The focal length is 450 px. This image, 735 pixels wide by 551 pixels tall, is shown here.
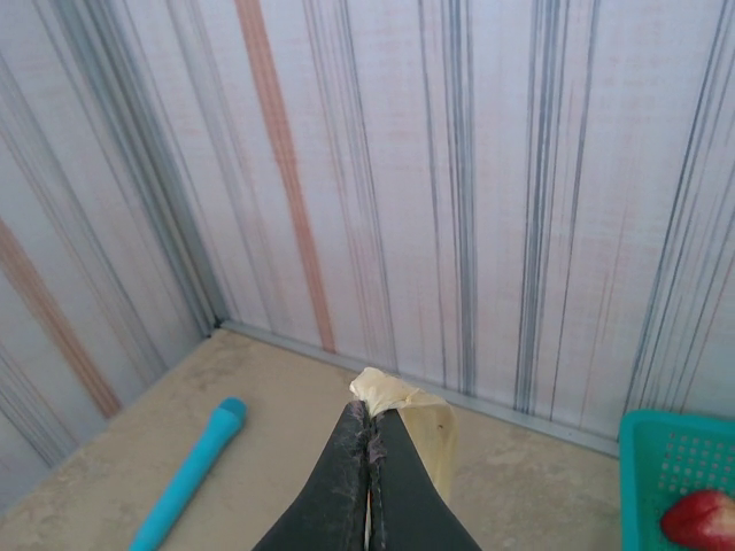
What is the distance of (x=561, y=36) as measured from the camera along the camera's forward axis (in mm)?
402

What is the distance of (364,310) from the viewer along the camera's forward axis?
736mm

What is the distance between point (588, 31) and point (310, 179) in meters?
0.383

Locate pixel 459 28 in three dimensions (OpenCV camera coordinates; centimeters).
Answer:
(9.4, -24.1, 44.3)

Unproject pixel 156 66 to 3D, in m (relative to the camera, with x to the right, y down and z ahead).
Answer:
(-0.318, -0.316, 0.685)

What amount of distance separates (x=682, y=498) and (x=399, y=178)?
476 millimetres

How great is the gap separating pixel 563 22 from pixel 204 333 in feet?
2.764

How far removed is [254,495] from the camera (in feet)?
1.958

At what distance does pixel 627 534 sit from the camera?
0.397 m

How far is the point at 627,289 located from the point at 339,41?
42.6 centimetres

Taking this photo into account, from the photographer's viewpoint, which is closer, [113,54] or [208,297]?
[113,54]

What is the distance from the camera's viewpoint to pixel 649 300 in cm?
48.6

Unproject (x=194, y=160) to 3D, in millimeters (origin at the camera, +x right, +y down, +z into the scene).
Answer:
(-286, -189, 758)

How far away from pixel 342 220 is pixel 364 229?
3.7cm

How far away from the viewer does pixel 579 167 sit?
0.454 metres

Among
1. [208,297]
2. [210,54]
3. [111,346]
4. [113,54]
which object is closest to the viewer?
[210,54]

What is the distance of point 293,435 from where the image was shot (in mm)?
671

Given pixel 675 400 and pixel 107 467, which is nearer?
pixel 675 400

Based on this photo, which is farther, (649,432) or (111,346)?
(111,346)

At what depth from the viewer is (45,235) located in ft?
2.242

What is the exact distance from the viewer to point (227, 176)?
0.735 m

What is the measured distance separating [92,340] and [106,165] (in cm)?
29.7

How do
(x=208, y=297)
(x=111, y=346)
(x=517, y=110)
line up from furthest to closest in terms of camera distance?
(x=208, y=297) > (x=111, y=346) > (x=517, y=110)
